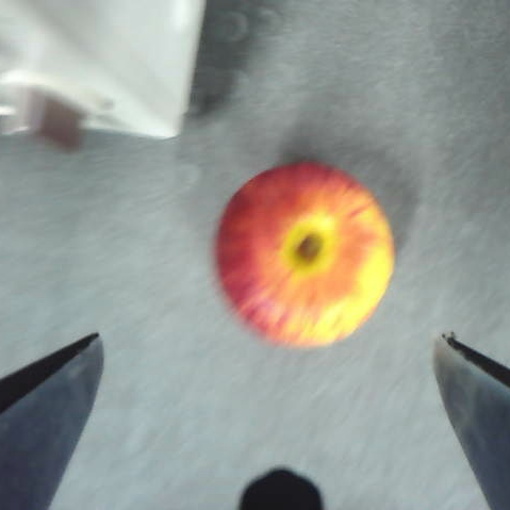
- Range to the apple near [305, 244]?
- roughly 7.3 in
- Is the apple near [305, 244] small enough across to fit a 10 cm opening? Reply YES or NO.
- YES
